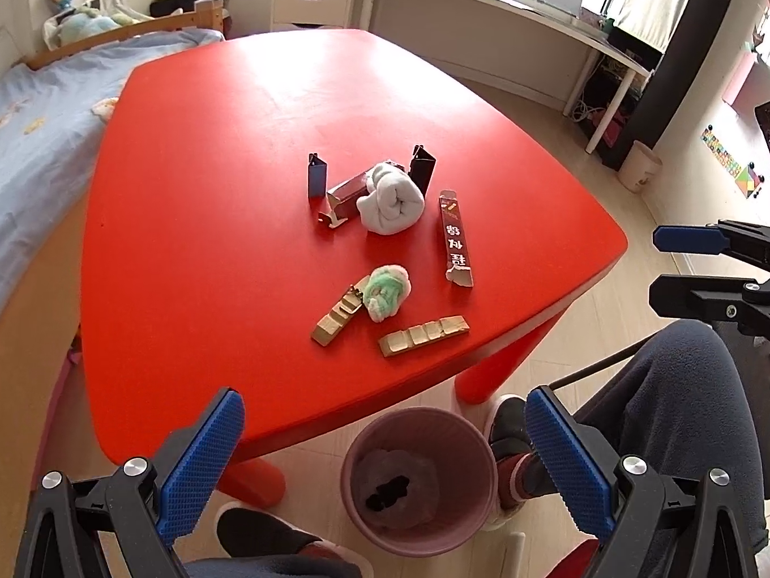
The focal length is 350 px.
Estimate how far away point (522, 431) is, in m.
0.596
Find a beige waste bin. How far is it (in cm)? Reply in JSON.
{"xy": [640, 164], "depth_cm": 130.0}
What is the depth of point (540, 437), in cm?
9.6
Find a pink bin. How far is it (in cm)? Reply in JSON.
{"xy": [432, 433], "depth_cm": 50.9}
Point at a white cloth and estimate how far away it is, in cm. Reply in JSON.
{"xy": [395, 203], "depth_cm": 24.0}
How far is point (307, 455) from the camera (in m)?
0.583
